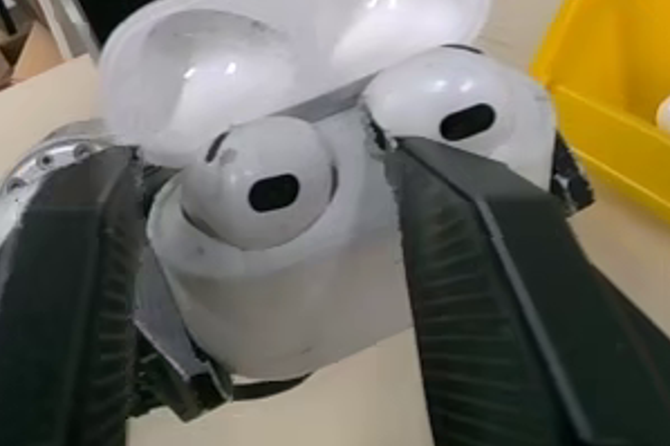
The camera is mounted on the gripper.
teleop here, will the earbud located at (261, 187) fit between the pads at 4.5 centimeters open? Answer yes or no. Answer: Yes
